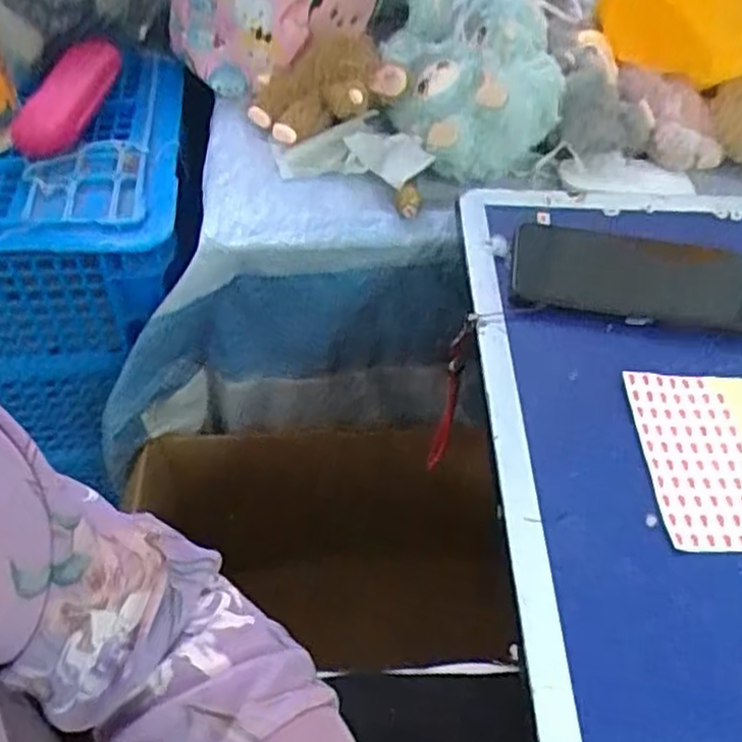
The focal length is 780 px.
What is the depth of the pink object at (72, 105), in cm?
66.6
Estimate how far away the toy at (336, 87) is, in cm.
66.6
